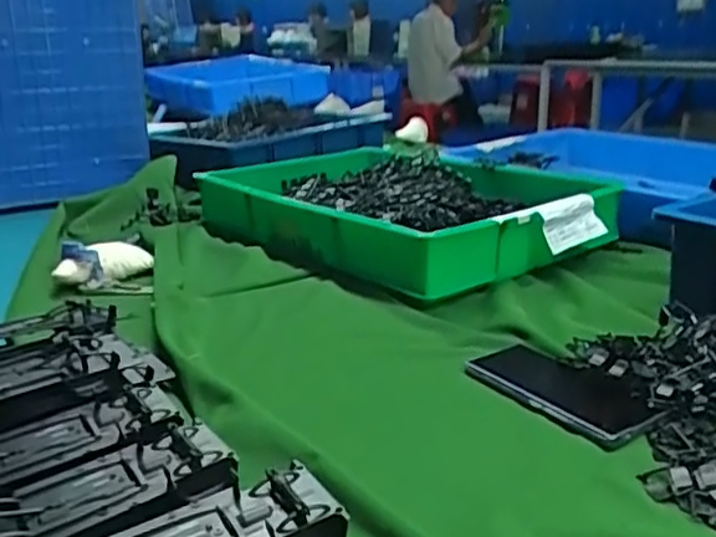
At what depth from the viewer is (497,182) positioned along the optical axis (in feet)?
3.33

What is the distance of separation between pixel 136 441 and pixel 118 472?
0.113ft

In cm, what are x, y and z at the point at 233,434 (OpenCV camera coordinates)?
(-8.9, 11.8, 52.8)

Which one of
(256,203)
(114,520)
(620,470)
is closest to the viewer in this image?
(114,520)

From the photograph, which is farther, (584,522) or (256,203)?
(256,203)

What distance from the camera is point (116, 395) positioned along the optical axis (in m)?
0.57

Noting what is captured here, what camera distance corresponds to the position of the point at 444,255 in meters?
0.76

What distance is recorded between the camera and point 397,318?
2.489ft

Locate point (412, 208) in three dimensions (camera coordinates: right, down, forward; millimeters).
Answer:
(69, -77, 949)

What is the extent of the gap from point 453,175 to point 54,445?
2.206 feet

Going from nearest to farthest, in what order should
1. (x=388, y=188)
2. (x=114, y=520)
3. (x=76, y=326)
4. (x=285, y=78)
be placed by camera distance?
1. (x=114, y=520)
2. (x=76, y=326)
3. (x=388, y=188)
4. (x=285, y=78)

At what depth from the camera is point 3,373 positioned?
1.934ft

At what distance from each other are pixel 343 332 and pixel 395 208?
0.888 feet

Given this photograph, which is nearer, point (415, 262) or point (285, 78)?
point (415, 262)

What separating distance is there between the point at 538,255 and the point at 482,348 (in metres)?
0.20

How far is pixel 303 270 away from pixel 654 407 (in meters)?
0.45

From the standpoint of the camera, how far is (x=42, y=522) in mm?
447

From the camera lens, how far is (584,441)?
0.53 metres

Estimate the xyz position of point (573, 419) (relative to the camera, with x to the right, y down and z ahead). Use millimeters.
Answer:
(162, 114, 560)

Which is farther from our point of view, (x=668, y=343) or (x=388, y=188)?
(x=388, y=188)

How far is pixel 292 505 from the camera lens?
0.44 m

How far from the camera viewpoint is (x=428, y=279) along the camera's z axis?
77.0 centimetres

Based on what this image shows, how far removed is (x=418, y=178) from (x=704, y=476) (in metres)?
0.67
